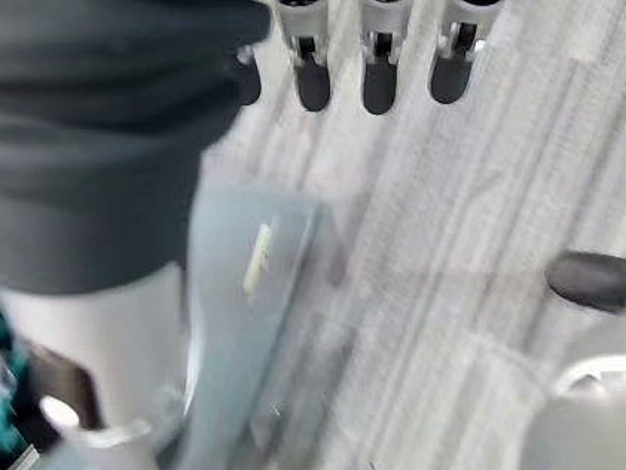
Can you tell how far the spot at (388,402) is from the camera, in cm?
66.4 cm or so.

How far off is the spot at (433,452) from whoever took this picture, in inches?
It's 24.9 in away.

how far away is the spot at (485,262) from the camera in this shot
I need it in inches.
That's 24.0 in.

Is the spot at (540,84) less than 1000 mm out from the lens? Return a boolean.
True

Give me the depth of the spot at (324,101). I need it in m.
Close to 0.182 m.

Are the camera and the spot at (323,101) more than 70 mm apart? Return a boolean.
True

